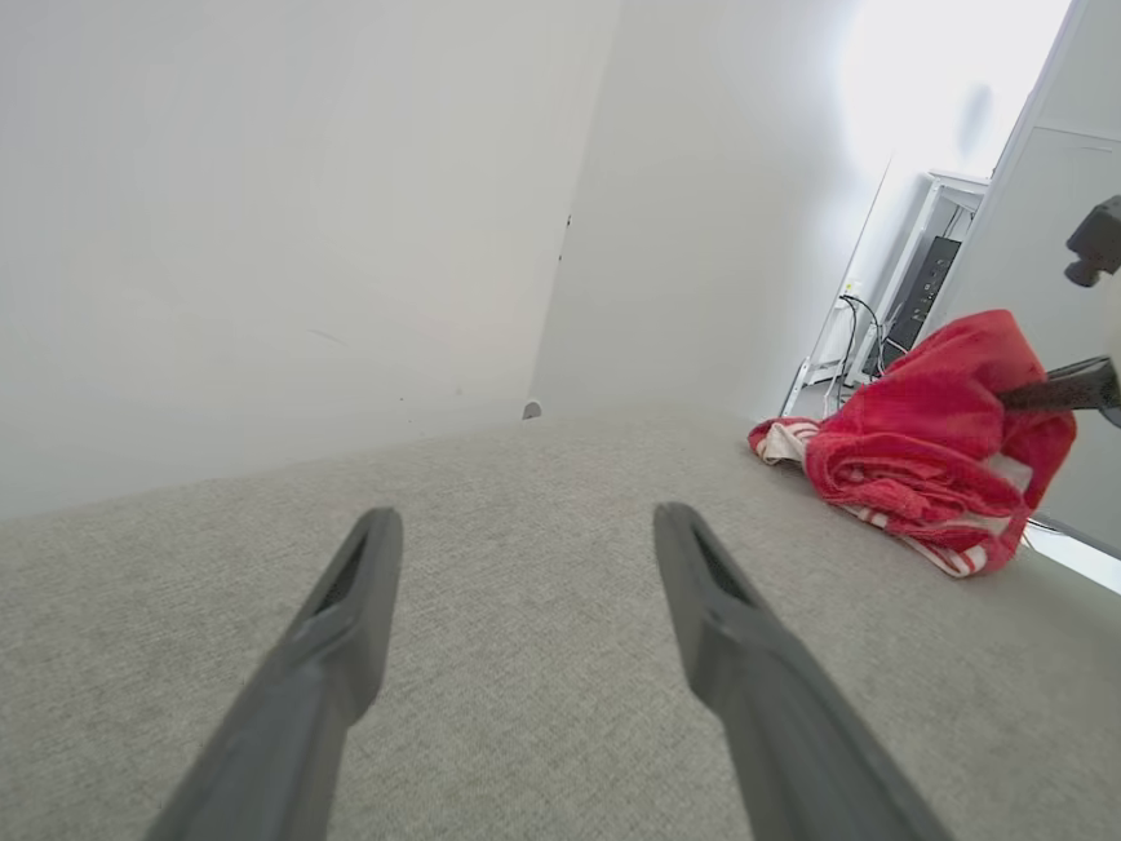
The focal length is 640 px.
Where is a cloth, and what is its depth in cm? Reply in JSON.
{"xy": [938, 464], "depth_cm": 38.2}
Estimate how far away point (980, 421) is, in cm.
38.6
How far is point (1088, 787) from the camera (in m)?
0.221
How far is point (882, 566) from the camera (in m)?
0.341
